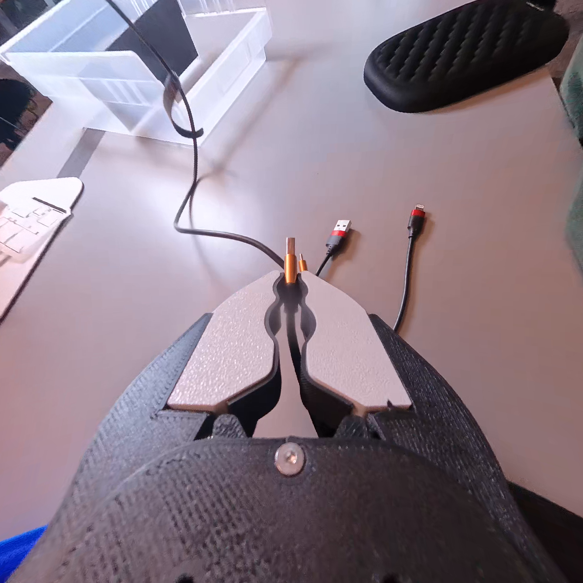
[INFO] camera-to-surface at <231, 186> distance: 27.3 cm
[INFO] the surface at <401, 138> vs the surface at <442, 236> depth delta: 5.1 cm
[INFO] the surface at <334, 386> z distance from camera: 6.9 cm
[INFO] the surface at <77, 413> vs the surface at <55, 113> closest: the surface at <77, 413>
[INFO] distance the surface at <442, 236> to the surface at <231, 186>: 21.7 cm
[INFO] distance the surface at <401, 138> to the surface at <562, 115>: 13.3 cm
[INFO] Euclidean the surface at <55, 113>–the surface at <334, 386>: 68.9 cm
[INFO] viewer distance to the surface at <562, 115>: 21.7 cm
